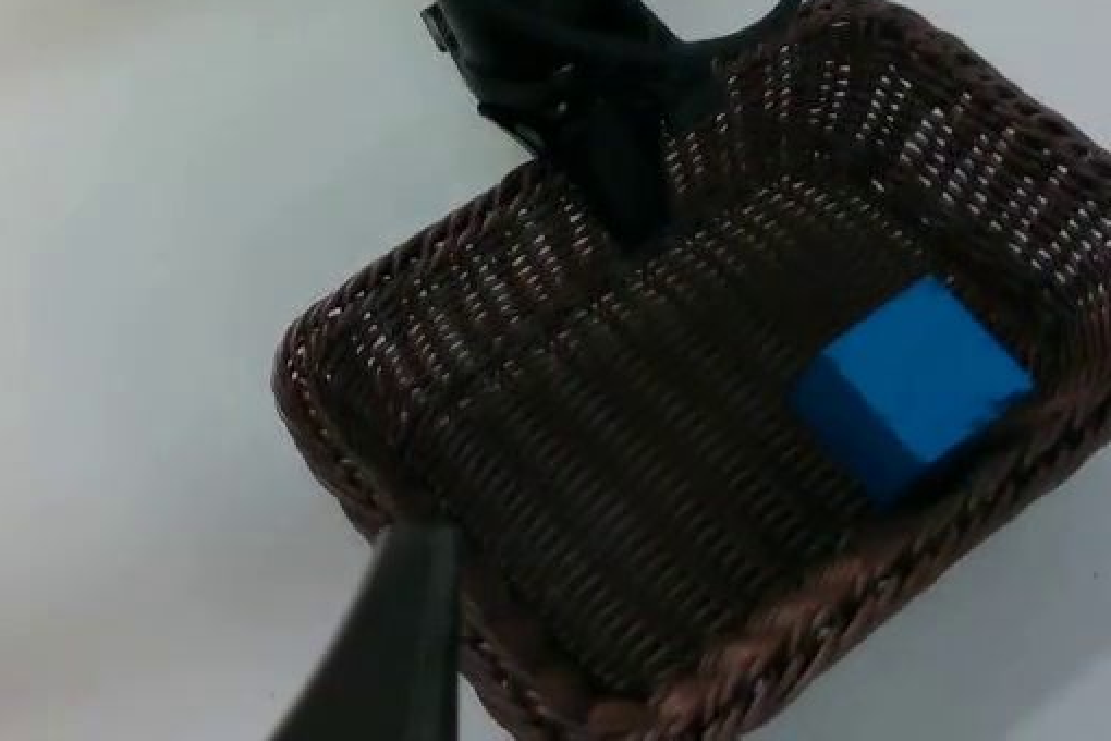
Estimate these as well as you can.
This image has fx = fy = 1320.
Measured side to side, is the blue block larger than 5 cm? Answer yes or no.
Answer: yes
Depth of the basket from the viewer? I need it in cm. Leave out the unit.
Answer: 44.5
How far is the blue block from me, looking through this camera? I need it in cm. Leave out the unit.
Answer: 44.6
